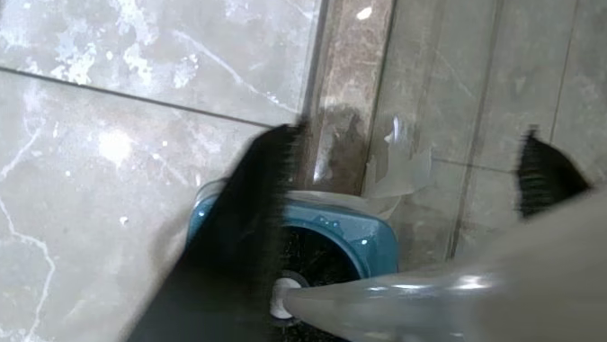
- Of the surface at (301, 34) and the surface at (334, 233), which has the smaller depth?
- The surface at (334, 233).
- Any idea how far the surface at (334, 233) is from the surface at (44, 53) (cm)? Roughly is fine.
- 28 cm.
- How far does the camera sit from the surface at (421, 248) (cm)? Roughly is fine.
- 47 cm.
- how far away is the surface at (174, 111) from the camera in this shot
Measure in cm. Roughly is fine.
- 45 cm.
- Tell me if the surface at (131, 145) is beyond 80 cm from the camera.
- No.
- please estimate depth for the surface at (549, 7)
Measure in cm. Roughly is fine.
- 50 cm.
